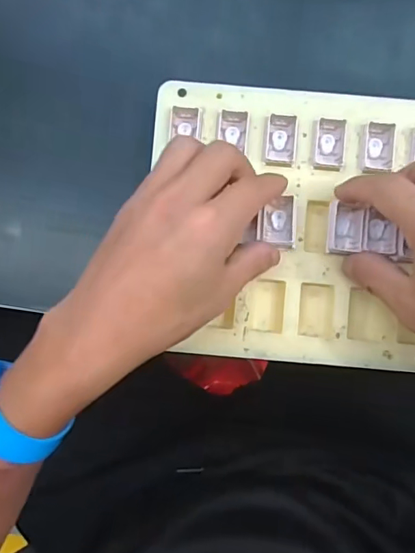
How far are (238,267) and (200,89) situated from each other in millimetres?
133

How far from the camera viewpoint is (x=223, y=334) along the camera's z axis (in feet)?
1.016

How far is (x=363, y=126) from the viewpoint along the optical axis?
0.320 metres

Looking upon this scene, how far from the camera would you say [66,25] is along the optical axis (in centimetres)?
35.3

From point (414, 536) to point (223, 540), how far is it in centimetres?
17.4

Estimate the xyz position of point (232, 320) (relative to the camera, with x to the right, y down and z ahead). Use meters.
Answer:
(0.016, 0.029, 0.313)

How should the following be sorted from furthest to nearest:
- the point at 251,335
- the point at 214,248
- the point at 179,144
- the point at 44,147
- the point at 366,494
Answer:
the point at 366,494 > the point at 44,147 > the point at 251,335 > the point at 179,144 > the point at 214,248

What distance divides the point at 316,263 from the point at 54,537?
0.315 metres

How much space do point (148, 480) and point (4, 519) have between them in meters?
0.138

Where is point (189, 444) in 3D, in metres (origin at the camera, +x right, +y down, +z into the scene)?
(-0.017, 0.148, 0.416)

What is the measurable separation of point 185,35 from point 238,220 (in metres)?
0.182

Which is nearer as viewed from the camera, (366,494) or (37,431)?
(37,431)

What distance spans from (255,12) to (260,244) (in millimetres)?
179

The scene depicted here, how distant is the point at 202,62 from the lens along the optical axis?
348 mm

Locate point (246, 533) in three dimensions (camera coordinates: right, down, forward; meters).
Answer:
(0.027, 0.180, 0.329)

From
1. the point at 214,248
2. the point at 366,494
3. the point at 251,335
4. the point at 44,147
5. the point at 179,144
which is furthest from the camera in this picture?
the point at 366,494

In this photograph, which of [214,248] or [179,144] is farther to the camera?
[179,144]

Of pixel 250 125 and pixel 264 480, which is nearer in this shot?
pixel 250 125

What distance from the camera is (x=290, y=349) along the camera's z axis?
0.311 metres

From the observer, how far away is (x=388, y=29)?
35.2cm

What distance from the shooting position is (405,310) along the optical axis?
0.261 meters

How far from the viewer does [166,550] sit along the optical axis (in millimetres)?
322

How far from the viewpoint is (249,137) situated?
31.9 centimetres
